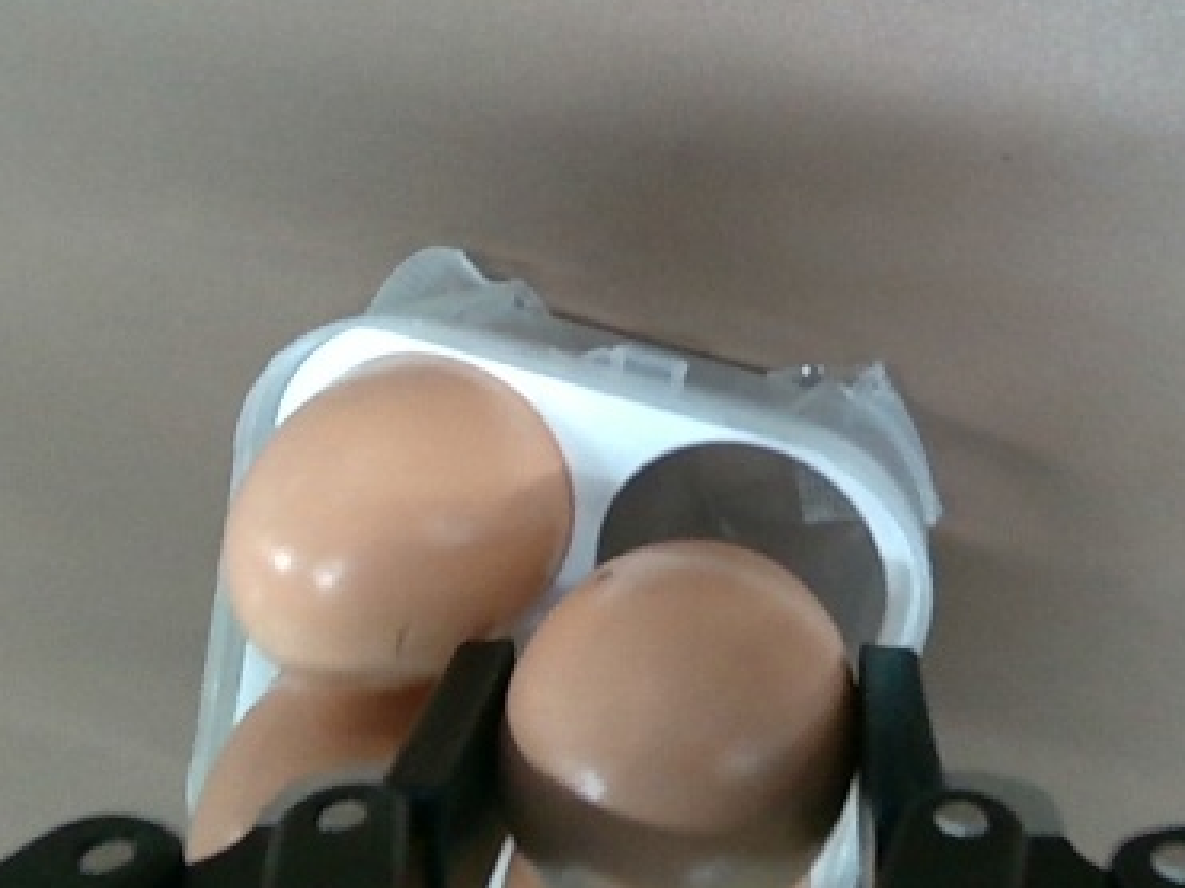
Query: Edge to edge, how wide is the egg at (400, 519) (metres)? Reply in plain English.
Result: The width across the egg at (400, 519) works out to 0.043 m.
